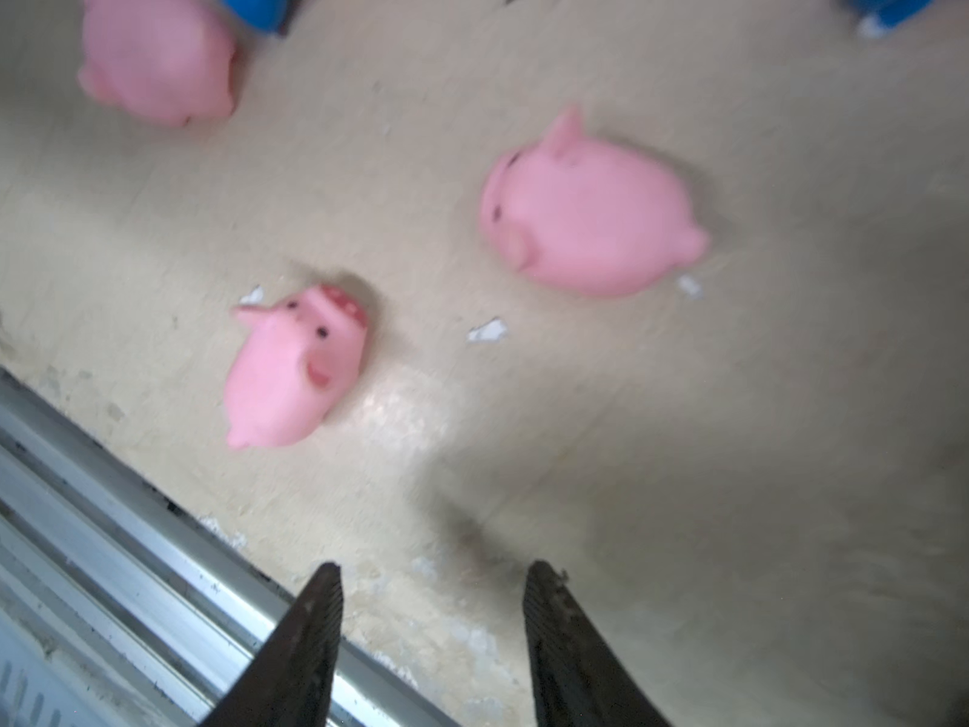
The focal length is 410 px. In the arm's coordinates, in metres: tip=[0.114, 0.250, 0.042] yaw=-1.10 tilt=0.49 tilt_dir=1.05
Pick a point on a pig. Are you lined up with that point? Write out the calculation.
Pig: at (294, 371)
Where the gripper would land: (460, 527)
Error right in the picture ≈ -0.037 m
Error up in the picture ≈ 0.047 m
Picture right, in the arm's axes = (cos(yaw), sin(yaw)) = (cos(-1.10), sin(-1.10)) = (0.454, -0.891)
Picture up, in the arm's axes = (-sin(yaw), cos(yaw)) = (0.891, 0.454)
Move = error right × picture right + error up × picture up = -0.037 × (0.454, -0.891) + 0.047 × (0.891, 0.454) = (0.025, 0.054) m
New position = tip + move = (0.114, 0.250) + (0.025, 0.054) = (0.139, 0.304) m
Length of the move = √(0.025² + 0.054²) = 0.060 m
Lined up (within 0.02 m)? 0.060 ≥ 0.02, so no
